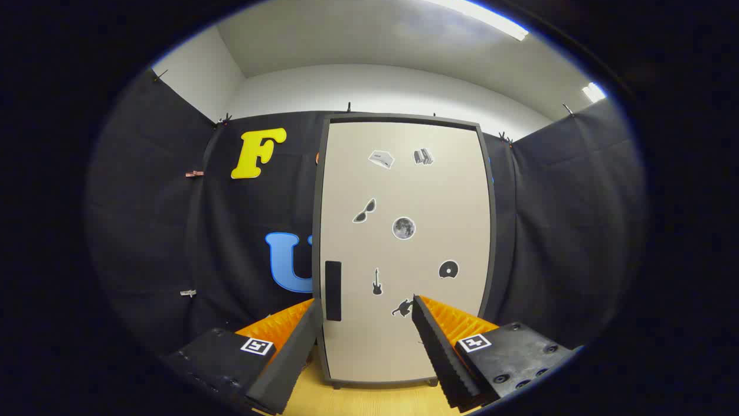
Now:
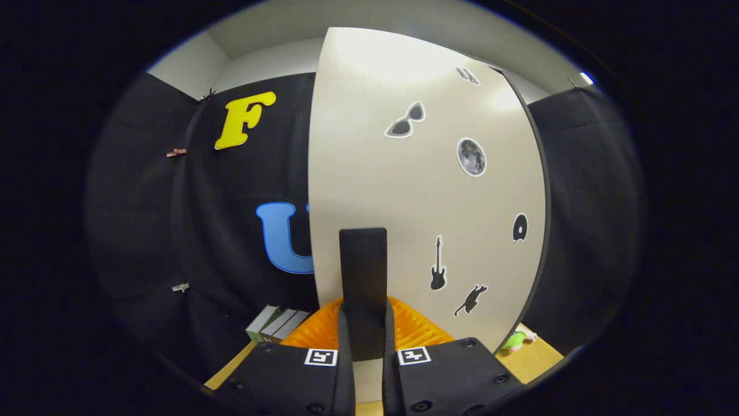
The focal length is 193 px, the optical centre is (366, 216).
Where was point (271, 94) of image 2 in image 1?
[282, 131]
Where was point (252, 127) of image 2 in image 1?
[265, 162]
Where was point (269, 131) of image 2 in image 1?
[279, 167]
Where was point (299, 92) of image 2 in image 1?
[307, 131]
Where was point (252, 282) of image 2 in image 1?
[256, 296]
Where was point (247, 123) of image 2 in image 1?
[260, 158]
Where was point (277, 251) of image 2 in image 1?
[280, 272]
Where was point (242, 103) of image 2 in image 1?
[256, 136]
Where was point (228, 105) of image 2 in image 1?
[243, 135]
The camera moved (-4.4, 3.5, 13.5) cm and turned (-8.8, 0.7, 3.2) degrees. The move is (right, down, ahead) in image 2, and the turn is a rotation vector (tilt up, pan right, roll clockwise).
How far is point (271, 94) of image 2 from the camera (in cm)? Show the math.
In image 1: (282, 131)
Lens distortion: too large to triangulate
Depth by eye: about 64.5 cm
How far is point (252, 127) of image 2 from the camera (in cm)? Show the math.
In image 1: (265, 162)
Lens distortion: too large to triangulate
Depth by eye: about 63.8 cm
